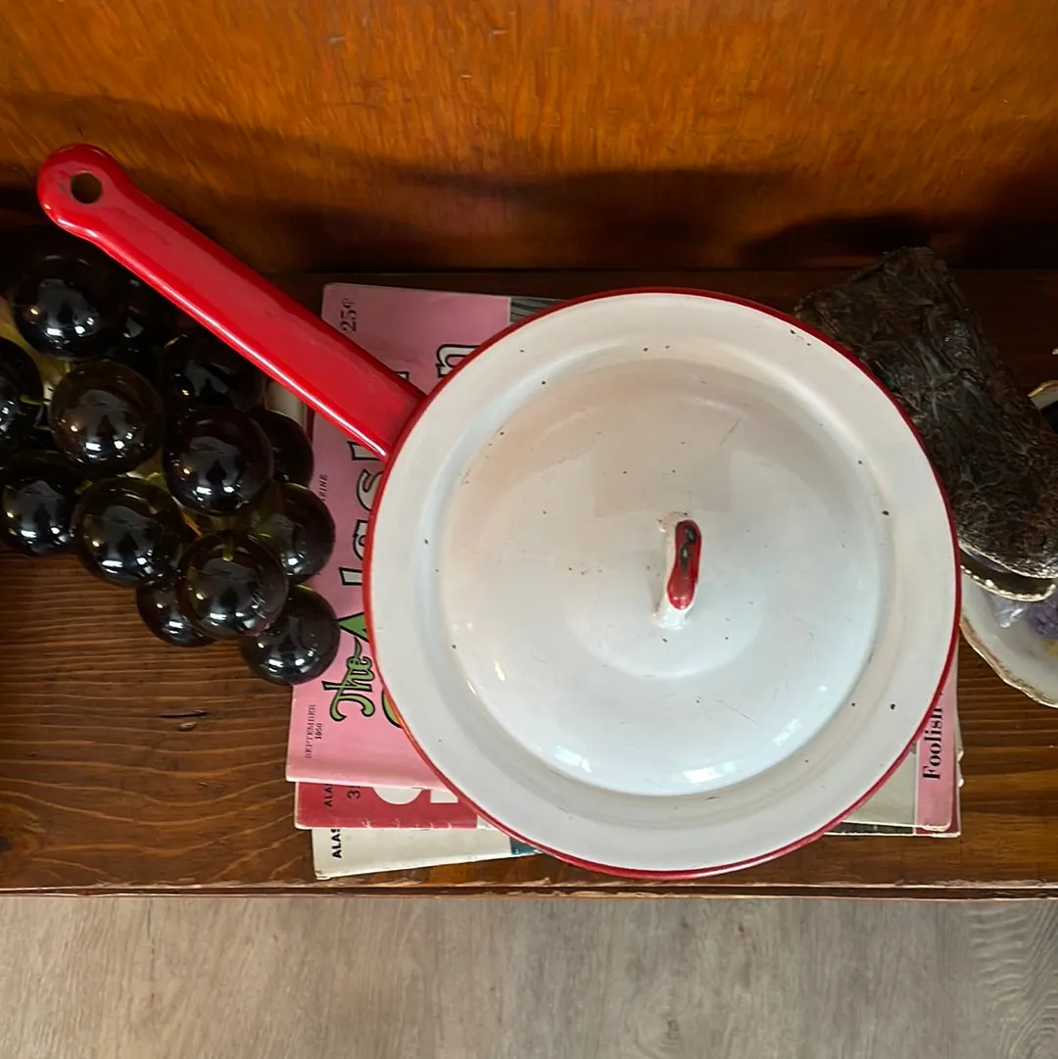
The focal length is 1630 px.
Which is nearer in depth, the red and white enamel pan or the stack of magazine? red and white enamel pan
How far off is the red handle from whoever took this picture? Give it in cm. Number only. 55.5
the pink magazine cover at pixel (347, 487) further than 89 cm from cam
(yes/no) No
What is the true 3D distance from the red and white enamel pan at pixel (616, 553) to the stack of magazine at pixel (351, 697)? Give it in cm. Number only. 16.9
Distance of the surface at (386, 143) from the lens? Give it in cm. Number only. 59.4
